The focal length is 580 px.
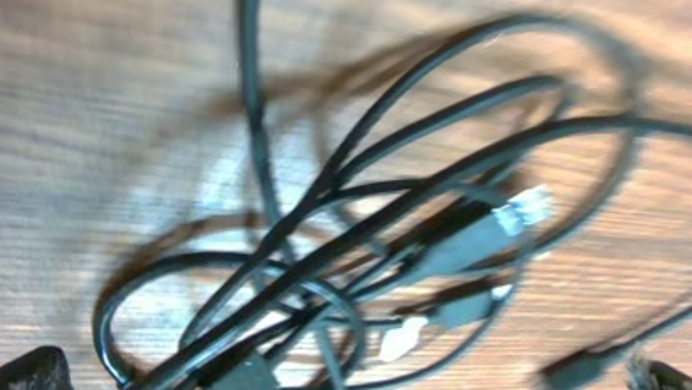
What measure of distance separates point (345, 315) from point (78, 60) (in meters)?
0.11

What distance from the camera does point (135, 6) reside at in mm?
123

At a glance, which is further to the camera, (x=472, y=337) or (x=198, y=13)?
(x=472, y=337)

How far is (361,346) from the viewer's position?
0.20m

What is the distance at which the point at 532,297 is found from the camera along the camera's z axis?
0.21 metres

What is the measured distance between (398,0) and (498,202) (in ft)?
0.22

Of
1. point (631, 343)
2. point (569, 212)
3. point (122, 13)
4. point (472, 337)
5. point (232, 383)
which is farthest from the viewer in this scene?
point (631, 343)

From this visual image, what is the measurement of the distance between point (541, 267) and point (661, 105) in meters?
0.07

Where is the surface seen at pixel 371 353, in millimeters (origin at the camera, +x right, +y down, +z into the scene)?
(9, 58, 212)

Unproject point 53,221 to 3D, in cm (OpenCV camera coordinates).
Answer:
(-7.6, 0.7, 15.1)

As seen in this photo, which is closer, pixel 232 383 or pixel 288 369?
pixel 232 383

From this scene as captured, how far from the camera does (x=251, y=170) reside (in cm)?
15.4

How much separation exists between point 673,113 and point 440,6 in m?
0.09

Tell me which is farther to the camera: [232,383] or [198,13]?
[232,383]

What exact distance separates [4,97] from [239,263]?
7.5 cm

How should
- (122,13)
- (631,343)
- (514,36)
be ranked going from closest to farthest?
1. (122,13)
2. (514,36)
3. (631,343)

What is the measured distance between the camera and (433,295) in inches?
7.87

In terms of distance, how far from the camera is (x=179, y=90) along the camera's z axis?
13.6 cm

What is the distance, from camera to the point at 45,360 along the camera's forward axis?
3.48 inches

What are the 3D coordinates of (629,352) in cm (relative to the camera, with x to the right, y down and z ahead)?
(12.5, 6.9, 25.0)

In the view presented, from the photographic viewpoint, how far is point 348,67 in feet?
0.46

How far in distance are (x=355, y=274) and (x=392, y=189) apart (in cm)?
3.4

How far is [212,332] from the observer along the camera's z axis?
6.12 inches
